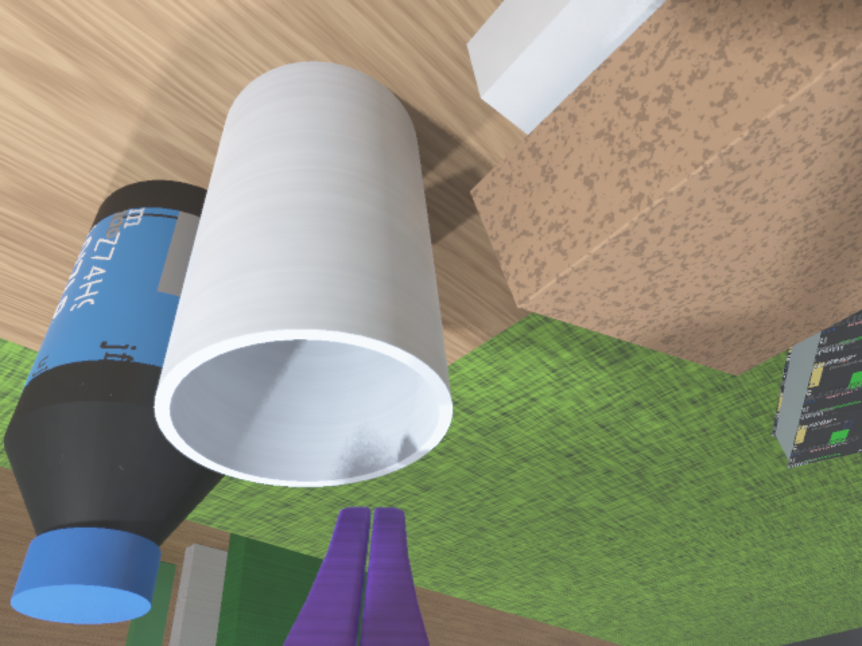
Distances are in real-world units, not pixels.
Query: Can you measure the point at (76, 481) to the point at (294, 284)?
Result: 8 cm.
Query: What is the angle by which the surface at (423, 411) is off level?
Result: 90 deg.
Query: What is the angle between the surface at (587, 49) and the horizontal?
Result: 0 deg.
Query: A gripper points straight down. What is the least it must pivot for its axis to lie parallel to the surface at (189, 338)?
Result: 0 deg.
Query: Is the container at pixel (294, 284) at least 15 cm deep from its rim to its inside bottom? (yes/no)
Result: No.
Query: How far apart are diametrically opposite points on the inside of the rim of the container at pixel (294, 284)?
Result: 6 cm.
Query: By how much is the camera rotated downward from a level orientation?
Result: 40 deg.
